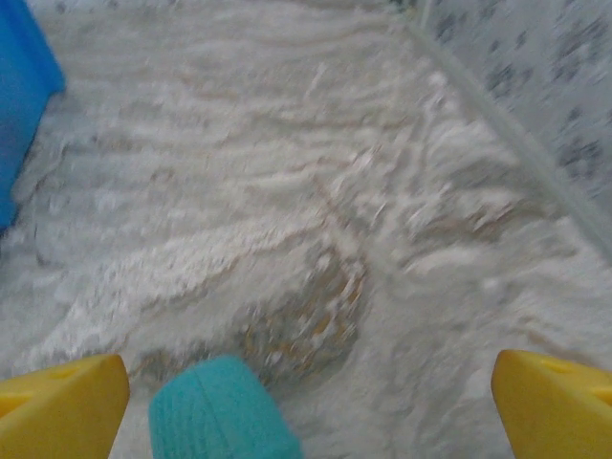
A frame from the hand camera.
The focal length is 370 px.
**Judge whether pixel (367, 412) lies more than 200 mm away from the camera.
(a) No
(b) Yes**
a

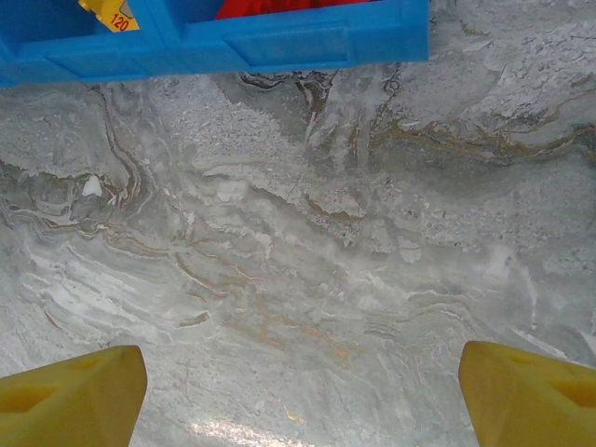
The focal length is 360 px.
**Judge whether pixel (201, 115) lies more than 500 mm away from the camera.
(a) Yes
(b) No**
b

